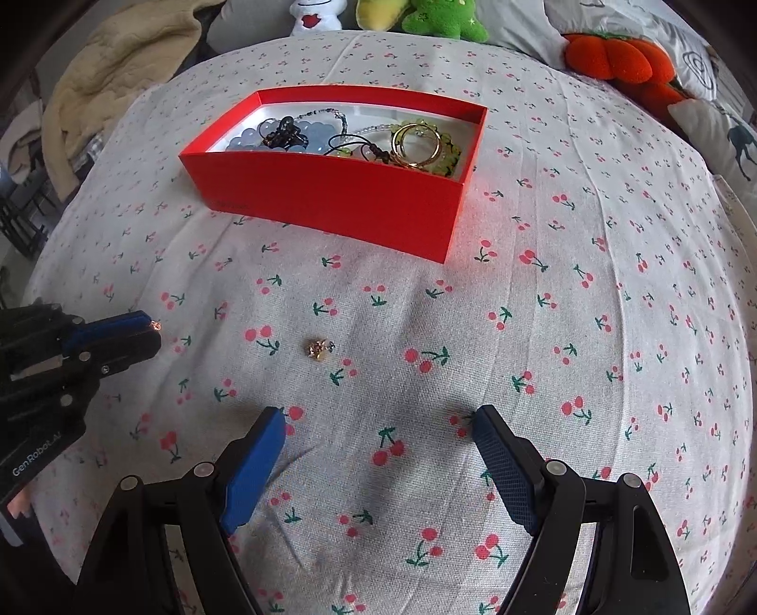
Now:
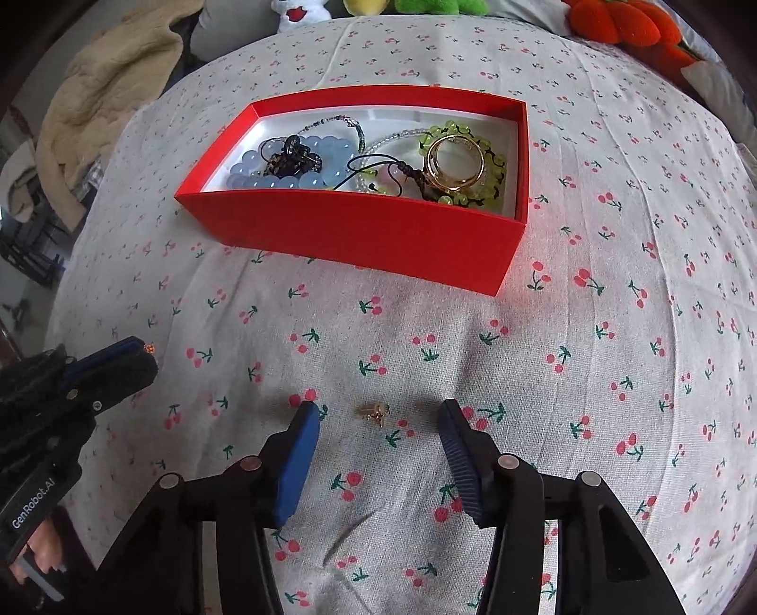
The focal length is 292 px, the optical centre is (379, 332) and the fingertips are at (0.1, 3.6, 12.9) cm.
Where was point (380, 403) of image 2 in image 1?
[328, 341]
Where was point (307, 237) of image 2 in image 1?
[286, 201]
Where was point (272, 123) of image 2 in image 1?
[272, 110]
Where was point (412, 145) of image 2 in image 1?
[385, 136]
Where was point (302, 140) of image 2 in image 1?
[294, 122]
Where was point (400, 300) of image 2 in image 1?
[358, 259]
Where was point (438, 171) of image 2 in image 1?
[402, 154]
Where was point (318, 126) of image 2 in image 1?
[310, 115]
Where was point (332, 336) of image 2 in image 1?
[293, 282]
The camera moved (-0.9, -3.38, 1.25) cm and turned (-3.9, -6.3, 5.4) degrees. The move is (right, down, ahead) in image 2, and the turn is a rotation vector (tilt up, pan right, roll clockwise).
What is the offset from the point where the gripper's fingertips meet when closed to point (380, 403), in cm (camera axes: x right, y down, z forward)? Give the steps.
Match in image 1: (328, 341)
Lens distortion: small
Without the rotation = (328, 341) rotated by (3.9, 6.3, -5.4) degrees = (361, 324)
Shift in y = 324 - 403 = -79 px
Pixels from centre = 324 - 332 = -8 px
Depth = (focal length * move down - pixels from centre * move ahead) / shift = (292 * (-3.38) - (-8) * 1.25) / (-79) = (-986.96 - (-10)) / (-79) = -976.96 / (-79) = 12.4 cm
Right of the camera = (x - centre x) * depth / focal length = (380 - 379) * 12.4 / 292 = 0.0 cm
Down from the camera = (y - centre y) * depth / focal length = (403 - 332) * 12.4 / 292 = 3.0 cm
Offset = (right, down, depth) - fingertips = (0.0, 3.0, 12.4) - (0.1, 3.6, 12.9) = (-0.1, -0.6, -0.5) cm
Between the fingers? yes
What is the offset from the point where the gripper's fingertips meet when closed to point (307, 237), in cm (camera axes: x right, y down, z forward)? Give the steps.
Match in image 1: (286, 201)
Lens distortion: too large to triangulate
Estimated depth ≈ 13.5 cm
Right of the camera ≈ -3.6 cm
Down from the camera ≈ -4.7 cm
Offset = (right, down, depth) - fingertips = (-3.6, -4.7, 13.5) - (0.1, 3.6, 12.9) = (-3.7, -8.3, 0.6) cm
Between the fingers? no
